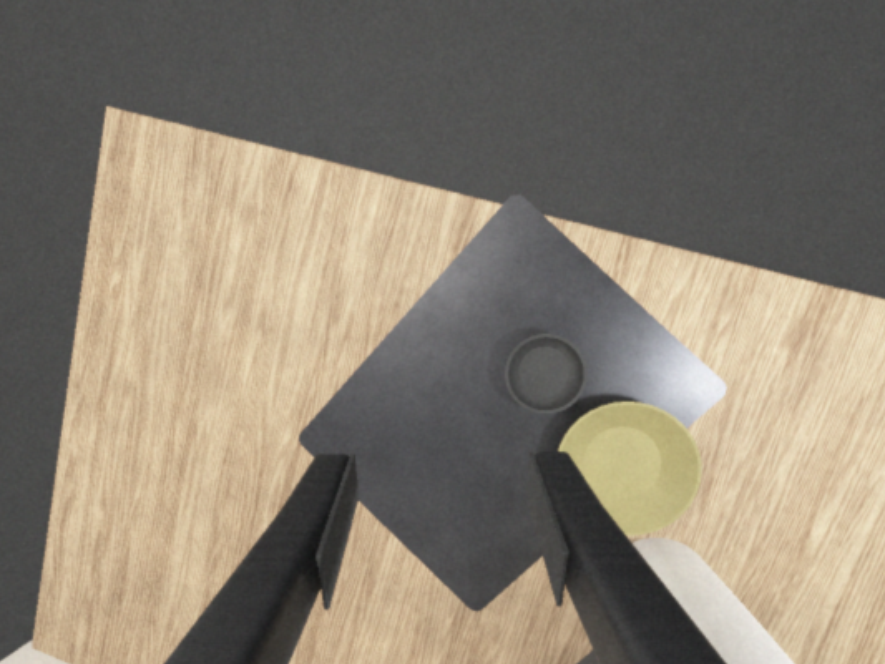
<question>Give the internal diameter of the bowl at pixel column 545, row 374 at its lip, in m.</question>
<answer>0.075 meters</answer>
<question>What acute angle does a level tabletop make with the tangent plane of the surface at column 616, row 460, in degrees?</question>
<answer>0°</answer>
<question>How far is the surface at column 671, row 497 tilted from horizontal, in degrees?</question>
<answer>40°</answer>
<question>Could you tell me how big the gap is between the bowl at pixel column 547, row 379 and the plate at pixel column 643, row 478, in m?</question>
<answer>0.015 meters</answer>
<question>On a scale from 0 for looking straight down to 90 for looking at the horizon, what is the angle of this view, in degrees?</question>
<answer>10°</answer>
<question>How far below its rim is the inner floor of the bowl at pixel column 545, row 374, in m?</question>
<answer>0.017 meters</answer>
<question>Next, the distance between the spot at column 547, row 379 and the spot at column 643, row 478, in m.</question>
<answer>0.146 meters</answer>
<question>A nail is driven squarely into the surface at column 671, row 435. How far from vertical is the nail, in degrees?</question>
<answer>39°</answer>
